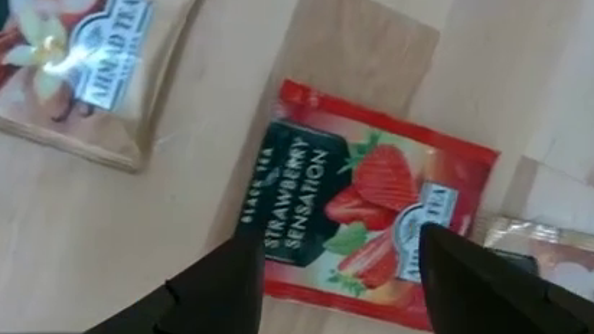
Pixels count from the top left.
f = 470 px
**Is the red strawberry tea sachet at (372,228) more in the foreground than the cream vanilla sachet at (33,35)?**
Nope.

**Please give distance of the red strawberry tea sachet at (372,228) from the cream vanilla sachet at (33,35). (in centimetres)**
11.2 cm.

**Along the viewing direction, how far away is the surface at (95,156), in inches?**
5.3 in.

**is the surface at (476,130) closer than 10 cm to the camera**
Nope.

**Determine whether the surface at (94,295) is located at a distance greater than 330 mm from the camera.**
Nope.

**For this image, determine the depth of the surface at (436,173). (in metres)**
0.151 m.

